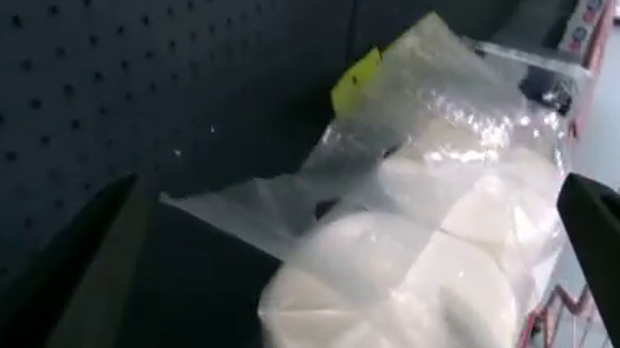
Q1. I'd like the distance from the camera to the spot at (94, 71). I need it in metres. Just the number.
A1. 0.361

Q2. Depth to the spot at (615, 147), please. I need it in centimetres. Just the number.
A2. 273.2

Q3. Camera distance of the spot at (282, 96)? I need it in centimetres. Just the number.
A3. 61.7

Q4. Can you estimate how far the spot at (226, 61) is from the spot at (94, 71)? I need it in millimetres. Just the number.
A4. 161

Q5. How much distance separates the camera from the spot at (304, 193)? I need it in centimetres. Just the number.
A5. 18.7

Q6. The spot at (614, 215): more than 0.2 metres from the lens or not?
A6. No.

